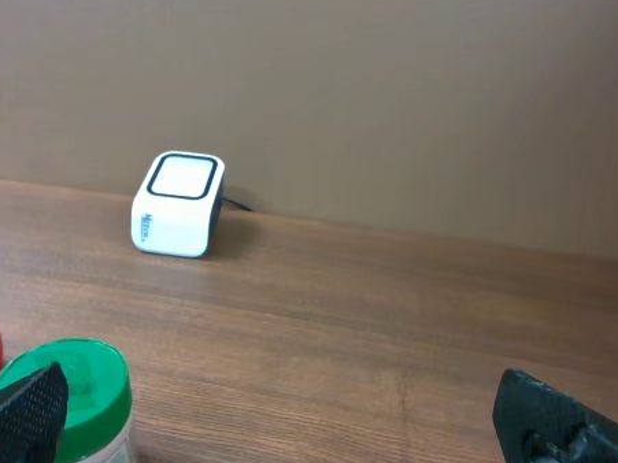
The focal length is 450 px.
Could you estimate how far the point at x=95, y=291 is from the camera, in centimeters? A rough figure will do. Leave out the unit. 42
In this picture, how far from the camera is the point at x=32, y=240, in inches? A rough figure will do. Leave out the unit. 19
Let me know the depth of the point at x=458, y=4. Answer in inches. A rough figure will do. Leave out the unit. 20
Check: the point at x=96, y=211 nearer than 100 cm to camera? Yes
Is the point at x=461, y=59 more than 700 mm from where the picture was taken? No
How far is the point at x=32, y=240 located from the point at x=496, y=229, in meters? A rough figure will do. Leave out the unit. 0.60
